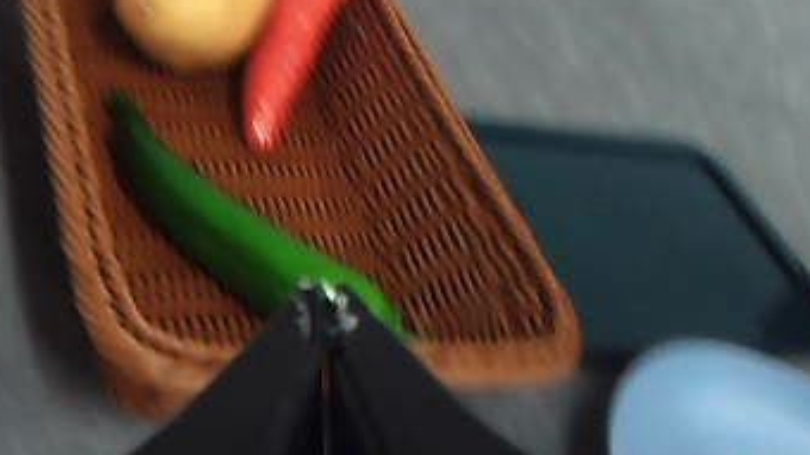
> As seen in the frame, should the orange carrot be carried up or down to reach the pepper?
down
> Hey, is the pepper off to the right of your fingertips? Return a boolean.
False
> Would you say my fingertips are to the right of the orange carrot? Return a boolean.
True
